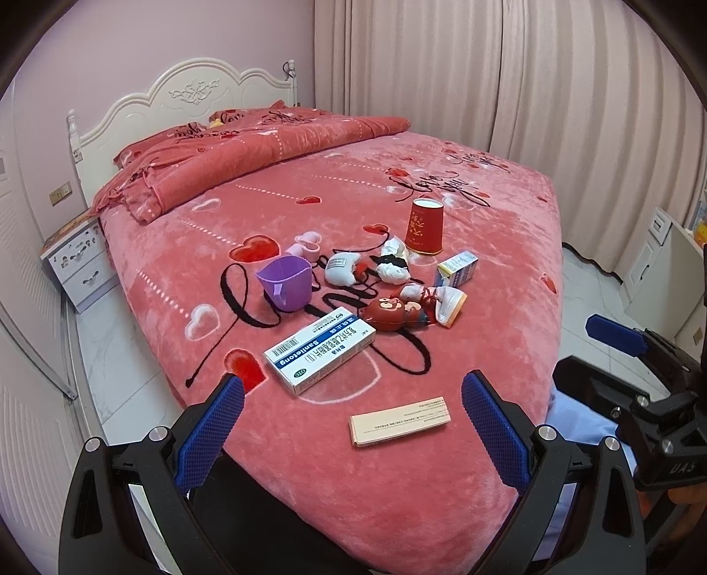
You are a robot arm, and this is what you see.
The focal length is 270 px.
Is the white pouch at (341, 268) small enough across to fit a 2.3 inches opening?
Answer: Yes
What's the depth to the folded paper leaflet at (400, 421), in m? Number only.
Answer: 0.220
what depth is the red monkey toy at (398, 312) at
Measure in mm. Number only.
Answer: 311
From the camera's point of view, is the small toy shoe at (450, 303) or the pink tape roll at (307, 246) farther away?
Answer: pink tape roll
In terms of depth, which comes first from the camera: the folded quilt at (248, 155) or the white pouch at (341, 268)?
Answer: white pouch
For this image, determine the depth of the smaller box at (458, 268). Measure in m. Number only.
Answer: 0.352
